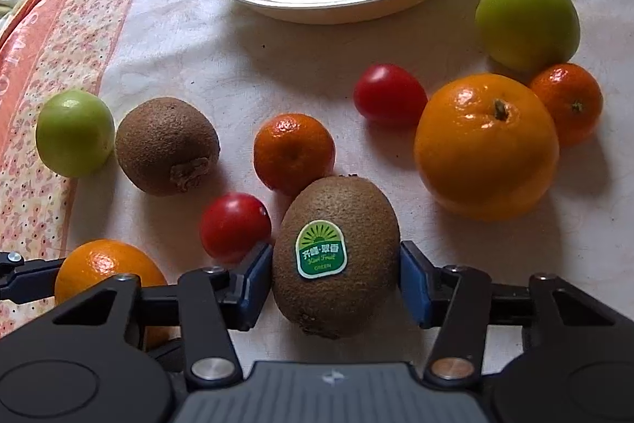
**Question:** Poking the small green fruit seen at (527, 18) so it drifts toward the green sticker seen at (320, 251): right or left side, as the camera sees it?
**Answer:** right

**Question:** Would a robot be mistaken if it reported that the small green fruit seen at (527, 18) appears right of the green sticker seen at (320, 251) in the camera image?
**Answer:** no

